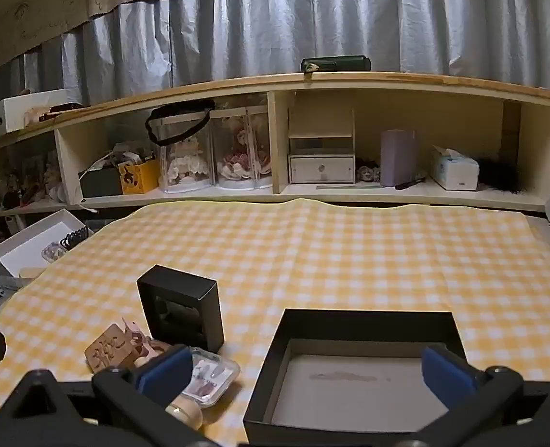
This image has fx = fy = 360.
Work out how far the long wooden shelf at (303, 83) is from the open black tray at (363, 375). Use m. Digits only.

0.614

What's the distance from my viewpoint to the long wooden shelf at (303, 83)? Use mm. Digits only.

750

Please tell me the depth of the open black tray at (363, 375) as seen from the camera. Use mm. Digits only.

377

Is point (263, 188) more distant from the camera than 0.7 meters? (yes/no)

yes

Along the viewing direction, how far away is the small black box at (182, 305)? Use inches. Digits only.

16.6

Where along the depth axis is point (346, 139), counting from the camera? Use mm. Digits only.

905

